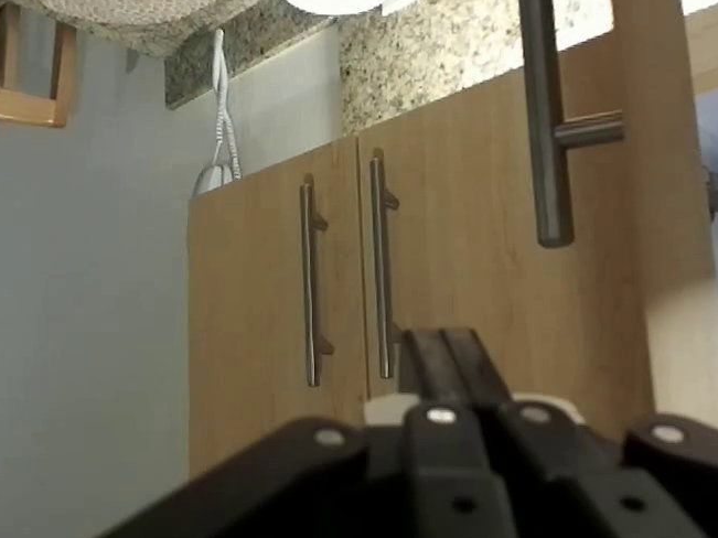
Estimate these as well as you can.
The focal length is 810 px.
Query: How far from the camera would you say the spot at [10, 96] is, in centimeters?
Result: approximately 159.4 cm
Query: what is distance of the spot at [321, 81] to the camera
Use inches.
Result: approximately 51.5 in
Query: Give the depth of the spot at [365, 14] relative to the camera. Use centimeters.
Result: approximately 116.5 cm
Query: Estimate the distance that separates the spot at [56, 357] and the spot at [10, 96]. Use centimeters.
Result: approximately 60.4 cm
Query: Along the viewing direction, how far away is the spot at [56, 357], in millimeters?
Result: approximately 1835 mm
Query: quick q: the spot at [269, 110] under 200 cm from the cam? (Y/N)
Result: Y
